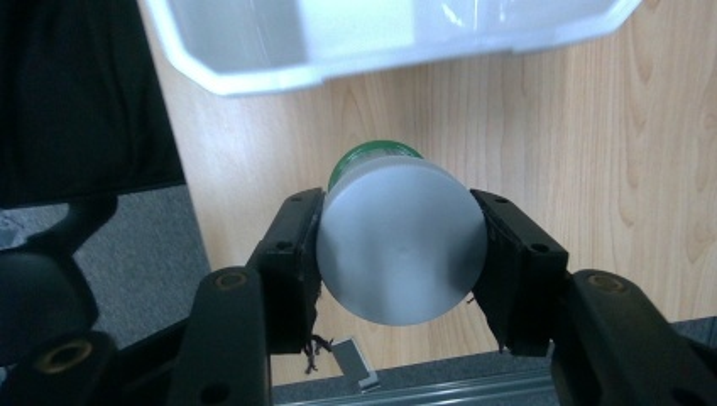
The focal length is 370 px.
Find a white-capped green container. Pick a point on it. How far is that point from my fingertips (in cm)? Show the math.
Where the fingertips would meet: pixel (387, 224), depth ~ 11.2 cm
White-capped green container: pixel (398, 246), depth ~ 8.4 cm
Ahead = object depth - fingertip depth = 8.4 - 11.2 = -2.8 cm
Right of the fingertips ~ 0.0 cm
Down from the fingertips ~ 0.3 cm
Straight-line distance = sqrt(ahead**2 + right**2 + down**2) = sqrt((-2.8)**2 + 0.0**2 + 0.3**2) = 2.8 cm
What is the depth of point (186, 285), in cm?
97.1
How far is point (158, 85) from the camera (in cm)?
27.2
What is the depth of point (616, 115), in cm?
28.0
